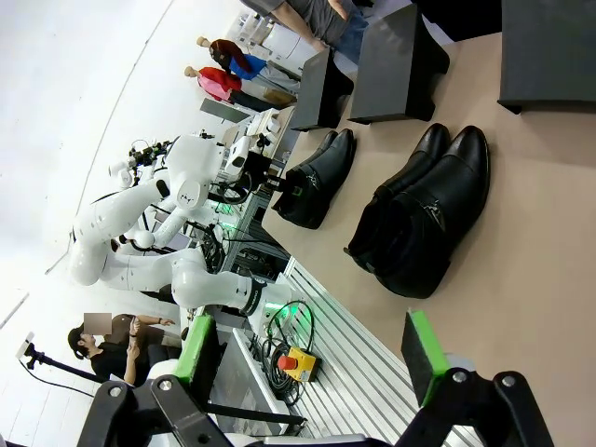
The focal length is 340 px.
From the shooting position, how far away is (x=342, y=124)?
3.050ft

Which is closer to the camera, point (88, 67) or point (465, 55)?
point (465, 55)

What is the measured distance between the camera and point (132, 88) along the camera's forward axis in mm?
3410

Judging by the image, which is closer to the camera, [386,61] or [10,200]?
[386,61]

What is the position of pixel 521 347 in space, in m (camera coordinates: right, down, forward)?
(0.252, 0.133, 0.305)

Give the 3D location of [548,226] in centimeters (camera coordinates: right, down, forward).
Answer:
(29.6, -0.4, 32.3)

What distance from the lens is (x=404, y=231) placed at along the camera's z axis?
437 mm

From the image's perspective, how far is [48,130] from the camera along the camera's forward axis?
3.210 m

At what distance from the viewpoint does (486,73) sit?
1.578 feet

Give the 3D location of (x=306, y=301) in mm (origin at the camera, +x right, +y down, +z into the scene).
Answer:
(26, 222, 1039)

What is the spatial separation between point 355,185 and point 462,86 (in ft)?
1.070

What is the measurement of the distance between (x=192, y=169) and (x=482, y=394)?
0.729 metres

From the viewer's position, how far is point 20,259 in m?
3.197

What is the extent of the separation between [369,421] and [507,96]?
0.655m

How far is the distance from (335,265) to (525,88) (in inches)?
19.72

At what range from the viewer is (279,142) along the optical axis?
211.3cm

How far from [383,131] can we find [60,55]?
13.844 ft

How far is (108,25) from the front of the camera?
3.023 meters

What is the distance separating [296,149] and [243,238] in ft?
3.473

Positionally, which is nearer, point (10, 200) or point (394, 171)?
point (394, 171)

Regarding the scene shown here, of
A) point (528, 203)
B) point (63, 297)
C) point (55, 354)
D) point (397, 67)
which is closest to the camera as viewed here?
point (528, 203)

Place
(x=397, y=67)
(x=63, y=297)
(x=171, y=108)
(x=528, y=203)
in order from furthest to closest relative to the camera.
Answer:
(x=171, y=108), (x=63, y=297), (x=397, y=67), (x=528, y=203)

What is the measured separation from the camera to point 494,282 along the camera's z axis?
0.371m
